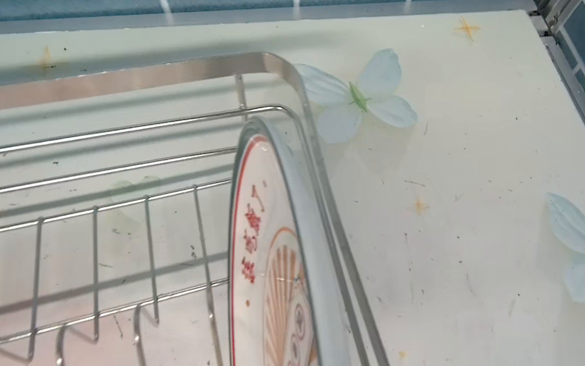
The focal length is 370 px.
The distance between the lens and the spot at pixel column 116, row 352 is 0.24 m.
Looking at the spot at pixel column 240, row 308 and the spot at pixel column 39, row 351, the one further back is the spot at pixel column 39, row 351.
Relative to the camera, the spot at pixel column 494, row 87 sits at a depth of 0.33 m.
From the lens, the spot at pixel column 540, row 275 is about 0.26 m away.
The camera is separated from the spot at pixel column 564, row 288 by 0.26 m.
